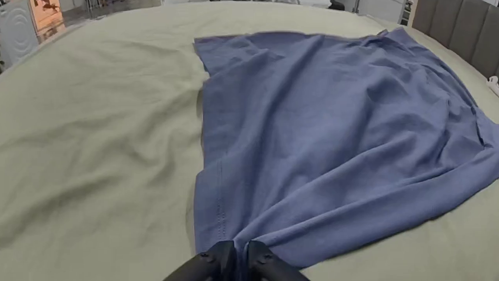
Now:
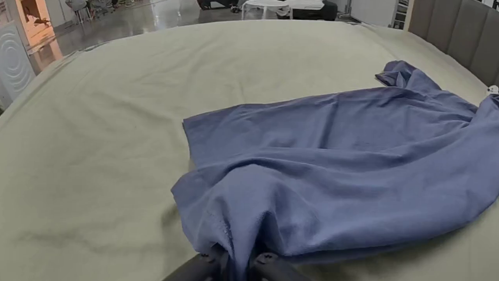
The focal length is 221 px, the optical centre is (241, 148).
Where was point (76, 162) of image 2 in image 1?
[84, 82]
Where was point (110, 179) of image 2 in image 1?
[116, 89]
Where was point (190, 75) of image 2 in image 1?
[202, 28]
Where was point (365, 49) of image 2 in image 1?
[369, 30]
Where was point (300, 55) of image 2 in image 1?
[307, 24]
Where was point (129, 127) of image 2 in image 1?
[140, 57]
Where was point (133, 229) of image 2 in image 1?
[133, 121]
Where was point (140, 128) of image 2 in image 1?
[152, 57]
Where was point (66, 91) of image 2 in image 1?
[78, 43]
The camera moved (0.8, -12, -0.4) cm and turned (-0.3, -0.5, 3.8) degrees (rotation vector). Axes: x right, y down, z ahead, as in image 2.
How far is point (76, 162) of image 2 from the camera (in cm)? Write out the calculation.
Same point in image 1: (84, 82)
Lens distortion: too large to triangulate
Depth by eye ≈ 31.0 cm
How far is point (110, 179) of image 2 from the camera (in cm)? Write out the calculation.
Same point in image 1: (116, 89)
Lens distortion: too large to triangulate
Depth by eye ≈ 28.5 cm
